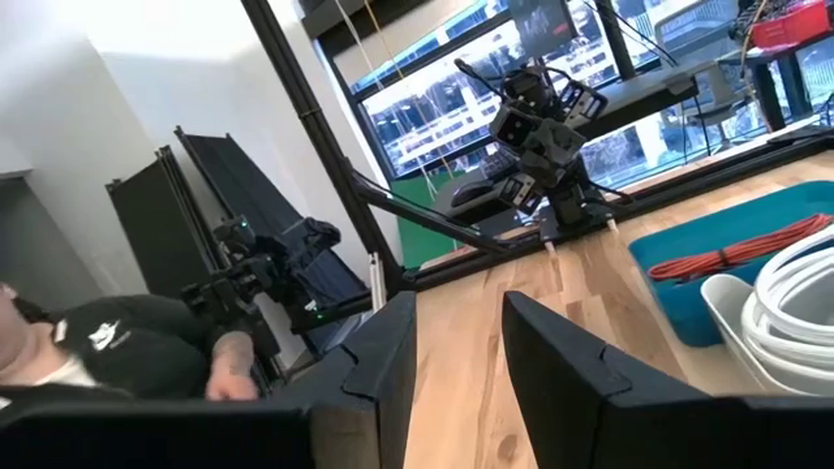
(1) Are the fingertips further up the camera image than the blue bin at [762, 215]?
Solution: no
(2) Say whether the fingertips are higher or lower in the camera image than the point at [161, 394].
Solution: higher
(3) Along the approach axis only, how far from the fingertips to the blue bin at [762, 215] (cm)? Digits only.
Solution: 30.2
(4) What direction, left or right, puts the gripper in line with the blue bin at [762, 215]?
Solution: right
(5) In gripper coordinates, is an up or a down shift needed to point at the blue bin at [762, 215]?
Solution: down
